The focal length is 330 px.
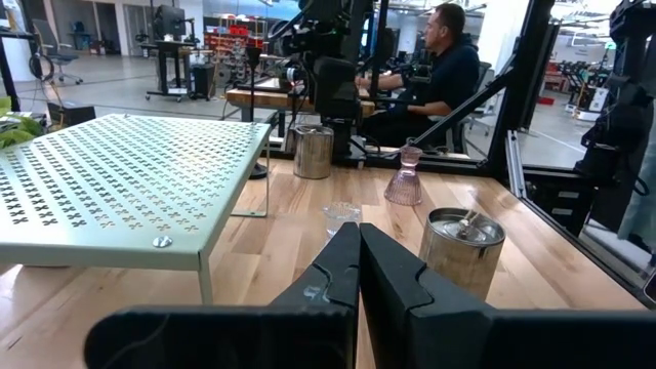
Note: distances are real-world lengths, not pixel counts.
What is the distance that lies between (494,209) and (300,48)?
0.497 meters

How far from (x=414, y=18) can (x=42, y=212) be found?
12.677 ft

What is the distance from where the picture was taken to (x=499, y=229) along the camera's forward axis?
12.54 inches

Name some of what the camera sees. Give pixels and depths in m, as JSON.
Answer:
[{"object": "table", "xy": [554, 246], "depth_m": 0.549}]

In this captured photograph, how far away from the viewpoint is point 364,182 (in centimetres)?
75.2

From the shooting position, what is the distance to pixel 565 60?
380.8cm

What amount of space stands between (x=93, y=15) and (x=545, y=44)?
19.108ft

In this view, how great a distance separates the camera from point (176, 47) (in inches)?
156.80

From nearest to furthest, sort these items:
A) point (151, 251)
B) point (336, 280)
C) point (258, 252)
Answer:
point (336, 280) → point (151, 251) → point (258, 252)

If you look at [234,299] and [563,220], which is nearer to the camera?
[234,299]

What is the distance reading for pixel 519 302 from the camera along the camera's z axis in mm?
396

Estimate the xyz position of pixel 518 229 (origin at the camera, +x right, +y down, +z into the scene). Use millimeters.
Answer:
(343, 75, 603)

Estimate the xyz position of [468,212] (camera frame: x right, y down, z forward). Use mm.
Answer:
(147, 26, 353)

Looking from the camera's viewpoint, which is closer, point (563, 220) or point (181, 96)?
point (563, 220)

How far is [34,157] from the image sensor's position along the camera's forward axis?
28.2 centimetres

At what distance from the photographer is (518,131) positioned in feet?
2.786

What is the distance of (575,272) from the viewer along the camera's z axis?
1.561ft

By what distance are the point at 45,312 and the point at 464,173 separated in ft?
2.875
